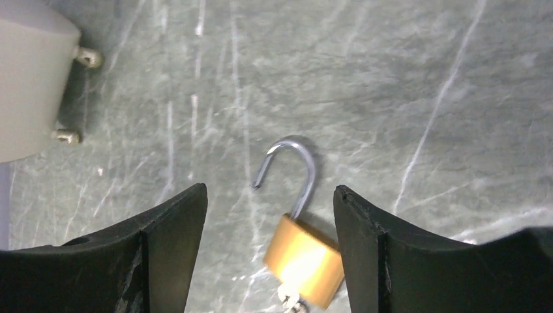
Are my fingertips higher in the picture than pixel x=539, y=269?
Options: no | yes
yes
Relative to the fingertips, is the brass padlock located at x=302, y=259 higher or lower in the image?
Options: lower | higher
lower
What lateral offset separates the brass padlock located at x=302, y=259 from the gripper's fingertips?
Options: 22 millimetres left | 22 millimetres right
22 millimetres right
